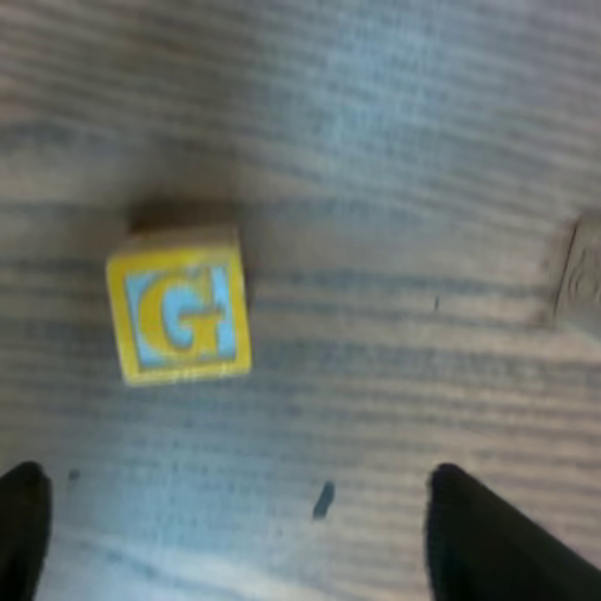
whats the distance gripper tips -> the yellow block @ (174, 272)
Report lengths in inches.
approximately 1.9 inches

